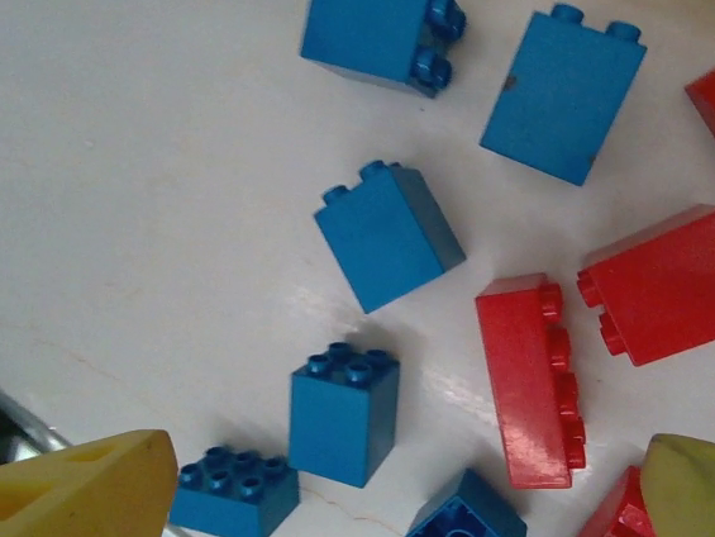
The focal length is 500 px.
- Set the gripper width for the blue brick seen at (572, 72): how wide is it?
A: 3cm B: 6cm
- A
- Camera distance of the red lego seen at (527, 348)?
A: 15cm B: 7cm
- A
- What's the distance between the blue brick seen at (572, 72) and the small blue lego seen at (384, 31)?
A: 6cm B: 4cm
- A
